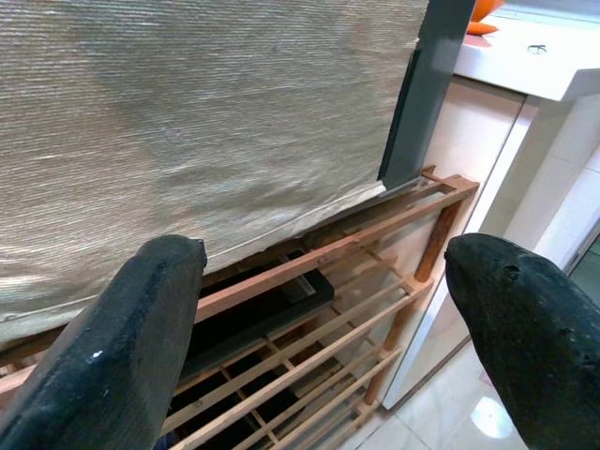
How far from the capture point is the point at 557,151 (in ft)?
2.012

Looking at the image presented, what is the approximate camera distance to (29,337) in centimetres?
21.4

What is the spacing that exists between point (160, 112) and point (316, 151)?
0.420ft

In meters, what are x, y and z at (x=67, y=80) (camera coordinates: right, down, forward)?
(-0.102, -0.062, 0.164)

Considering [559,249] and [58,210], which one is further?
[559,249]

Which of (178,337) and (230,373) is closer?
(178,337)

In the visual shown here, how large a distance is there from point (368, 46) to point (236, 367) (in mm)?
392

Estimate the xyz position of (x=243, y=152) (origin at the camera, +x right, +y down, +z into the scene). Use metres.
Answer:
(-0.036, -0.045, 0.245)

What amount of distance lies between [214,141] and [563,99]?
416mm

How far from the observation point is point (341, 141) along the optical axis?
30.6 cm

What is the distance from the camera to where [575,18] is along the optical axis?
849 millimetres

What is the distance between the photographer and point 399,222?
41.7 centimetres

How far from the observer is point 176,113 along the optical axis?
20.3 centimetres

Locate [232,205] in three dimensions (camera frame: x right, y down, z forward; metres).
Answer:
(-0.046, -0.010, 0.260)

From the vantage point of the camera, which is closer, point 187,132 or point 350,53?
point 187,132

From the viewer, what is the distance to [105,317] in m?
0.061

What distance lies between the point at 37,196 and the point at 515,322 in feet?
0.670

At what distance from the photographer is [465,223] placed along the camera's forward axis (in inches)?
21.81

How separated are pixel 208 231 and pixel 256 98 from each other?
0.302ft

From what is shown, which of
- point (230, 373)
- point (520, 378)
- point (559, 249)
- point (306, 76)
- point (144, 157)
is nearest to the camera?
point (520, 378)

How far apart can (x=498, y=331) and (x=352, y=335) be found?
454mm

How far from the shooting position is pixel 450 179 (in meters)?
0.528

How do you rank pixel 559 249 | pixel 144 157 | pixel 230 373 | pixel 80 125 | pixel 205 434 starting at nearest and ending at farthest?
pixel 80 125
pixel 144 157
pixel 205 434
pixel 230 373
pixel 559 249
